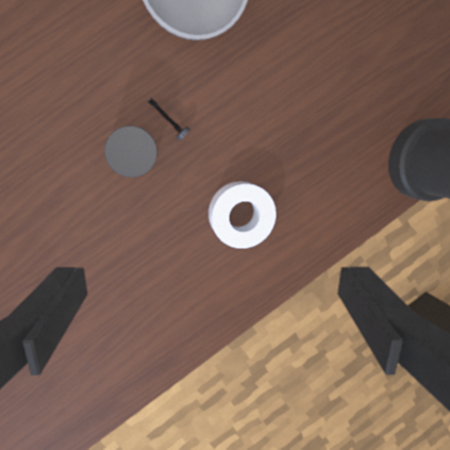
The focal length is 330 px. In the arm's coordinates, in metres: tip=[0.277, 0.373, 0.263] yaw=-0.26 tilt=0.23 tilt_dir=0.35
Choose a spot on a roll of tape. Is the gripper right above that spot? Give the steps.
Roll of tape: at (256, 222)
Where the gripper would land: (169, 180)
Error right in the picture ≈ 0.084 m
Error up in the picture ≈ -0.044 m
Picture right, in the arm's axes = (cos(yaw), sin(yaw)) = (cos(-0.26), sin(-0.26)) = (0.966, -0.257)
Picture up, in the arm's axes = (-sin(yaw), cos(yaw)) = (0.257, 0.966)
Move = error right × picture right + error up × picture up = 0.084 × (0.966, -0.257) + (-0.044) × (0.257, 0.966) = (0.070, -0.064) m
New position = tip + move = (0.277, 0.373) + (0.070, -0.064) = (0.347, 0.309) m
Distance to move = √(0.070² + (-0.064)²) = 0.095 m
Lined up (within 0.02 m)? 0.095 ≥ 0.02, so no
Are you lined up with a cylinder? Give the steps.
Cylinder: at (131, 151)
Where the gripper would land: (169, 180)
Error right in the picture ≈ -0.033 m
Error up in the picture ≈ 0.031 m
Picture right, in the arm's axes = (cos(yaw), sin(yaw)) = (cos(-0.26), sin(-0.26)) = (0.966, -0.257)
Picture up, in the arm's axes = (-sin(yaw), cos(yaw)) = (0.257, 0.966)
Move = error right × picture right + error up × picture up = -0.033 × (0.966, -0.257) + 0.031 × (0.257, 0.966) = (-0.024, 0.038) m
New position = tip + move = (0.277, 0.373) + (-0.024, 0.038) = (0.253, 0.411) m
Distance to move = √((-0.024)² + 0.038²) = 0.045 m
Lined up (within 0.02 m)? 0.045 ≥ 0.02, so no
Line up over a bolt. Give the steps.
Bolt: at (170, 120)
Where the gripper would land: (169, 180)
Error right in the picture ≈ 0.002 m
Error up in the picture ≈ 0.056 m
Picture right, in the arm's axes = (cos(yaw), sin(yaw)) = (cos(-0.26), sin(-0.26)) = (0.966, -0.257)
Picture up, in the arm's axes = (-sin(yaw), cos(yaw)) = (0.257, 0.966)
Move = error right × picture right + error up × picture up = 0.002 × (0.966, -0.257) + 0.056 × (0.257, 0.966) = (0.016, 0.054) m
New position = tip + move = (0.277, 0.373) + (0.016, 0.054) = (0.293, 0.427) m
Distance to move = √(0.016² + 0.054²) = 0.056 m
Lined up already (within 0.02 m)? 0.056 ≥ 0.02, so no
